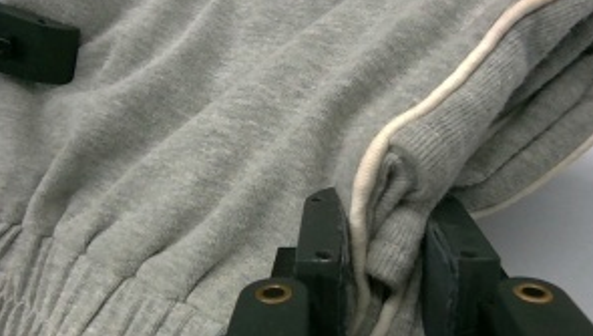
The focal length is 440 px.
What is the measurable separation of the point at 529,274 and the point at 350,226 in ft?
0.293

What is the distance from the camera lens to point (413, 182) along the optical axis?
79 millimetres

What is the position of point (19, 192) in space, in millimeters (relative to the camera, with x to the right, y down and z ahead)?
(-103, 9, 173)

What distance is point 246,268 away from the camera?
4.51 inches

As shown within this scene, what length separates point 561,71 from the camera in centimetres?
9.0

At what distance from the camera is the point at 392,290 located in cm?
8.1

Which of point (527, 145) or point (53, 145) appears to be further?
point (53, 145)

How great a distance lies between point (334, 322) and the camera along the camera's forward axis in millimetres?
70

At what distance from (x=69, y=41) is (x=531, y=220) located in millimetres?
182

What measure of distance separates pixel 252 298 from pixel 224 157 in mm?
62

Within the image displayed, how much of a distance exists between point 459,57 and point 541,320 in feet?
0.174

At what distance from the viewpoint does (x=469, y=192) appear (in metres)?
0.093

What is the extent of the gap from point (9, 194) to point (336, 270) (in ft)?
0.508

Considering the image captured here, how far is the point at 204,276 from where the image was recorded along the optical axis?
12.5cm

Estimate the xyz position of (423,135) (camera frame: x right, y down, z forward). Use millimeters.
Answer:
(22, -6, 76)

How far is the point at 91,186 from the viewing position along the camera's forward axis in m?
0.155

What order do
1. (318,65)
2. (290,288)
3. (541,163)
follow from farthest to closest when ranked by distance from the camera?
1. (318,65)
2. (541,163)
3. (290,288)

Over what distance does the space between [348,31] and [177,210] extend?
0.068m

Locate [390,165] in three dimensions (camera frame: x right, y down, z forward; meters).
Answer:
(0.017, 0.000, 0.078)

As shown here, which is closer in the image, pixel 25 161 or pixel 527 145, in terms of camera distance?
pixel 527 145

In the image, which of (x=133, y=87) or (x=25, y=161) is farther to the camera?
(x=25, y=161)

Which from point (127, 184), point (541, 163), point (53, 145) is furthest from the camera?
point (53, 145)

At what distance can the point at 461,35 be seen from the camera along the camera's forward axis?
91 mm
